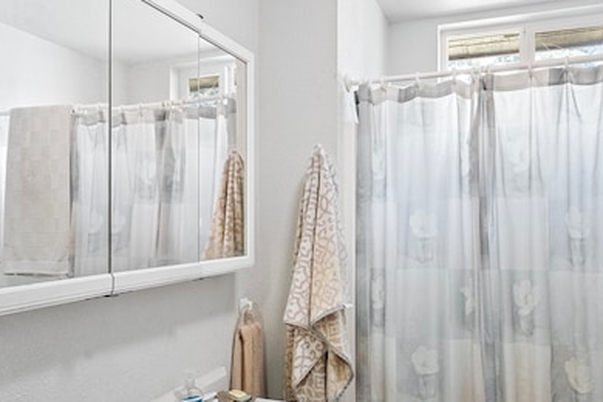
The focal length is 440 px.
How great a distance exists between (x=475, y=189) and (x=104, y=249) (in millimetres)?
1223

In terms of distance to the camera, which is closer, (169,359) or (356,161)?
(169,359)

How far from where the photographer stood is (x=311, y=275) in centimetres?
152

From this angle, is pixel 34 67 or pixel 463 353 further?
pixel 463 353

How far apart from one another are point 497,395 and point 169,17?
1648mm

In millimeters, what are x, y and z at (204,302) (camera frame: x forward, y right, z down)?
(1453, -304, 330)

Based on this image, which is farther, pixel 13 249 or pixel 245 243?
pixel 245 243

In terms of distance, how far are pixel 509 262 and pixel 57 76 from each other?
4.77ft

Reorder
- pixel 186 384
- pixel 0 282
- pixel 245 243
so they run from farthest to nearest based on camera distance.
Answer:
pixel 245 243, pixel 186 384, pixel 0 282

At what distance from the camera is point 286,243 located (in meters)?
1.71

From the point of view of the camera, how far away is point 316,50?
172 cm

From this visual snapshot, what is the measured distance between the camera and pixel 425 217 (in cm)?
166

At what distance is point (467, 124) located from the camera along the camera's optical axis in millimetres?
1615

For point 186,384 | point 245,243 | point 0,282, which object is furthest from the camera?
point 245,243

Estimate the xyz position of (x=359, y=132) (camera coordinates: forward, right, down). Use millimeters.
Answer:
(1777, 244, -278)

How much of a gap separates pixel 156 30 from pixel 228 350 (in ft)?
3.41

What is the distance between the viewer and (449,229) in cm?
162

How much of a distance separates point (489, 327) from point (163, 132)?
128cm

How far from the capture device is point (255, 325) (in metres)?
1.60

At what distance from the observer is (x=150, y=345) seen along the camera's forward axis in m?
1.24

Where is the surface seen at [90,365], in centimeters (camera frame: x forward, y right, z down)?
(107, -48, 39)

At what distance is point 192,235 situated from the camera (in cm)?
131

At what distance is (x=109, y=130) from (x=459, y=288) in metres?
1.26
